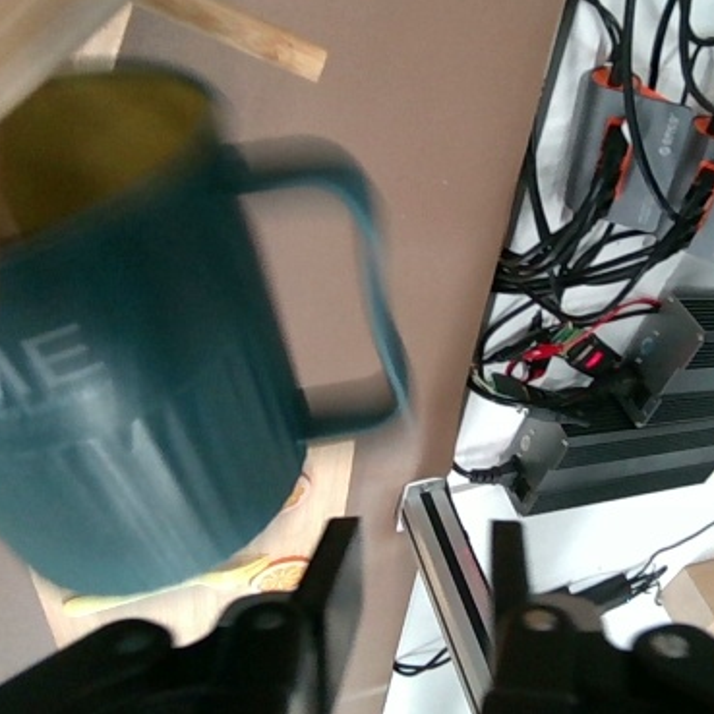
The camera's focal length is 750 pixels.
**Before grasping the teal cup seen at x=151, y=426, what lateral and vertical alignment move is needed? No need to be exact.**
50 mm to the left and 41 mm up.

